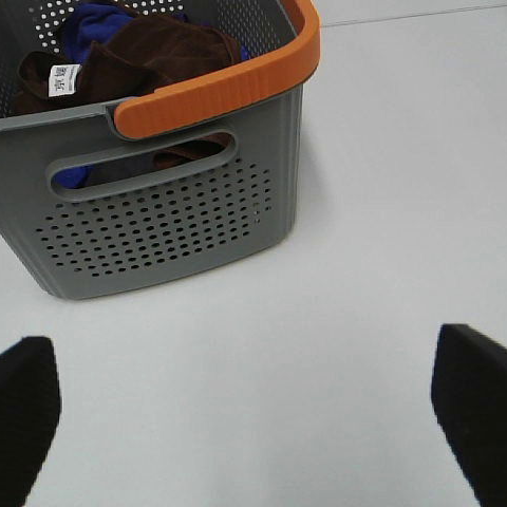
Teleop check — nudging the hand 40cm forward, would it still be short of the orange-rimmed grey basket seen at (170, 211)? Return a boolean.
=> False
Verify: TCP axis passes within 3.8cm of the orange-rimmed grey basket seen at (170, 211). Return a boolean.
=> False
